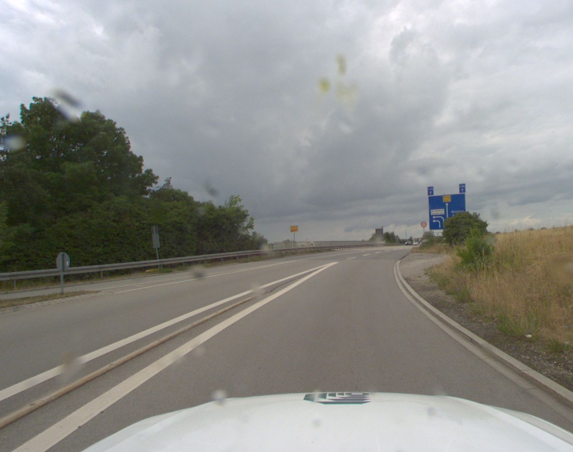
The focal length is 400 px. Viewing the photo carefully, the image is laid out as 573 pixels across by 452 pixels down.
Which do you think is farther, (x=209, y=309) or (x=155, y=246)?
(x=155, y=246)

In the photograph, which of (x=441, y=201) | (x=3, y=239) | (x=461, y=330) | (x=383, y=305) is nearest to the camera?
(x=461, y=330)

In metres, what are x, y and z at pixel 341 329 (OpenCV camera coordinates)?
(1.01, 1.83, 7.02)

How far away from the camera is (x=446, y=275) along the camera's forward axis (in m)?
11.9

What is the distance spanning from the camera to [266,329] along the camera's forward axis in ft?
23.9

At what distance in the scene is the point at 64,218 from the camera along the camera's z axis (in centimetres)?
2802

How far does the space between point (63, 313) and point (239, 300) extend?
13.7 ft

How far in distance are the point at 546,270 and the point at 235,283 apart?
11.1 metres

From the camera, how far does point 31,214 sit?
27.4 m

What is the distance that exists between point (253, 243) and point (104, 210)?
49.4 feet

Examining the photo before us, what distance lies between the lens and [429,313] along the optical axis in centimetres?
813

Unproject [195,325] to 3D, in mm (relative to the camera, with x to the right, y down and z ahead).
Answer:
(-1704, 1903, 7881)

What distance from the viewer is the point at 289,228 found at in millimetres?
42676

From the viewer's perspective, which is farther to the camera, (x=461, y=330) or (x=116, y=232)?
(x=116, y=232)

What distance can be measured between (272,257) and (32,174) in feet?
60.5

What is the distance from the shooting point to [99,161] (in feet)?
112

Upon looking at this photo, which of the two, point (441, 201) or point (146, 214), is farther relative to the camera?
point (441, 201)

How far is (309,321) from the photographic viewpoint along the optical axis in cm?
793

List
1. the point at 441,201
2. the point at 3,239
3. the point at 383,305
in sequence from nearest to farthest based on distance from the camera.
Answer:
the point at 383,305, the point at 3,239, the point at 441,201

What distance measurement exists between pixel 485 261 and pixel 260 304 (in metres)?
6.59

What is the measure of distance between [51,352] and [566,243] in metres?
13.2

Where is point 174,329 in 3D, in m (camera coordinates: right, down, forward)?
(-2.03, 1.92, 7.67)

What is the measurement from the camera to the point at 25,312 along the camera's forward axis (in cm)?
1054
